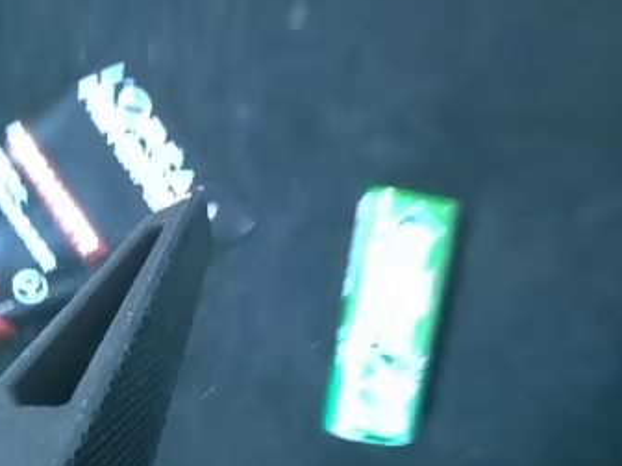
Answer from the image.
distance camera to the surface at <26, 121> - 0.203 m
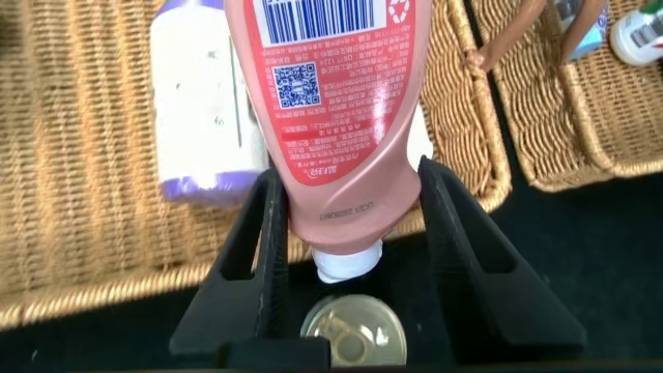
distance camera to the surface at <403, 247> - 0.261 m
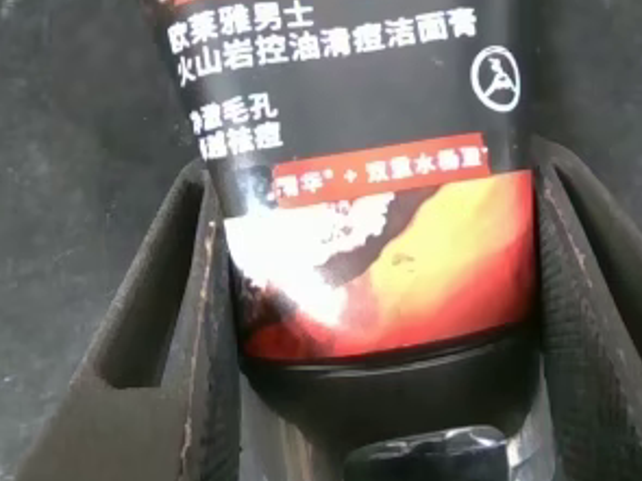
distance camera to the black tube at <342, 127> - 0.092 m
